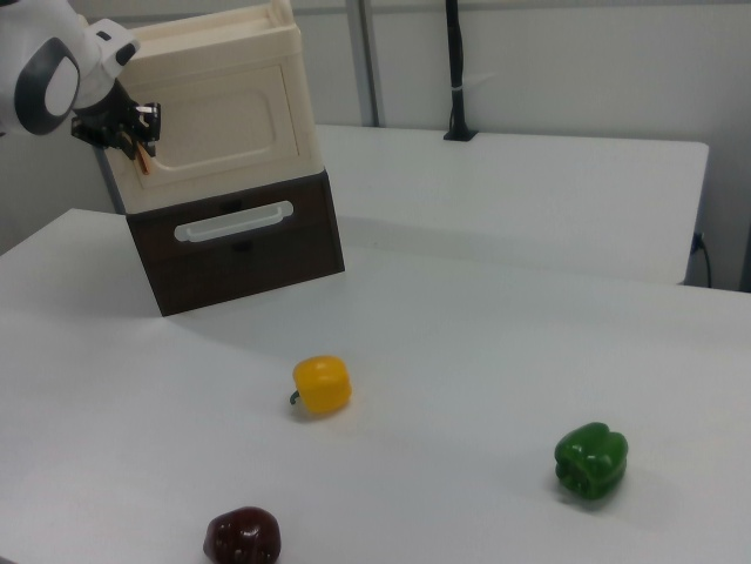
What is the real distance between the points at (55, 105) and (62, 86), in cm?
2.4
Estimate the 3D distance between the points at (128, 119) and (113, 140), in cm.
5.3
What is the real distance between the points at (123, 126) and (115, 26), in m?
0.140
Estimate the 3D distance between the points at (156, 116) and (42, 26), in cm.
23.7
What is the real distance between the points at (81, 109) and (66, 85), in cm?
12.7
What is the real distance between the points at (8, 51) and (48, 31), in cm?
5.3
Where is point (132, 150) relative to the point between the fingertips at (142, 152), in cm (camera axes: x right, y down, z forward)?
-1.5, -0.1, -0.4
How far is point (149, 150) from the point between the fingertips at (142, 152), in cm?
2.7
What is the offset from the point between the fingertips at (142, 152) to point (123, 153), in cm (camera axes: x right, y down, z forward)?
-2.4, 0.5, -1.6
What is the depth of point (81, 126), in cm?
104.4
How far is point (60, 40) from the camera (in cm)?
83.9
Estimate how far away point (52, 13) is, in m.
0.820
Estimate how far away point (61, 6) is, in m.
0.834
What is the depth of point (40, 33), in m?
0.812
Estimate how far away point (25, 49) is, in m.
0.799
